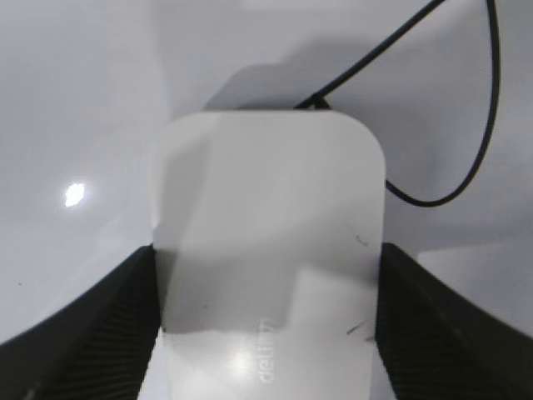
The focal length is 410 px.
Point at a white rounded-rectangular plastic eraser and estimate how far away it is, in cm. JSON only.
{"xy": [271, 242], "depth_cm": 10.9}
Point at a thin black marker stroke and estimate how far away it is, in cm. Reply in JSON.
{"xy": [479, 161], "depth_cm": 13.4}
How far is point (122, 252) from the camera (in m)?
0.147
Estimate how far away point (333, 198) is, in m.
0.107
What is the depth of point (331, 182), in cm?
10.6
